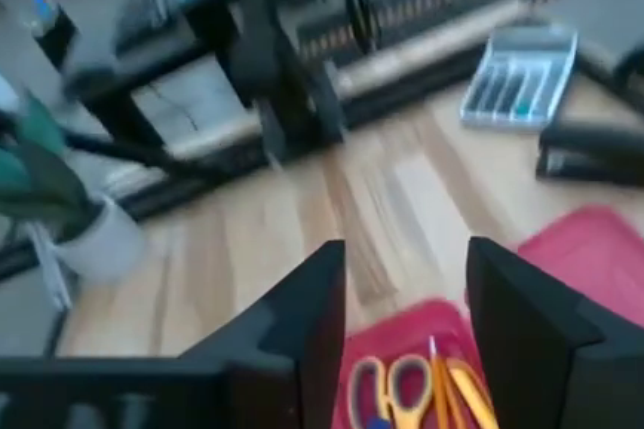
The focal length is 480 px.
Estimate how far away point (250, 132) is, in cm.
76.1
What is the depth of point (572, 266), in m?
0.42
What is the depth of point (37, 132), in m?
0.55
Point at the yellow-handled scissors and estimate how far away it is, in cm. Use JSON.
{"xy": [402, 413], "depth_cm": 37.2}
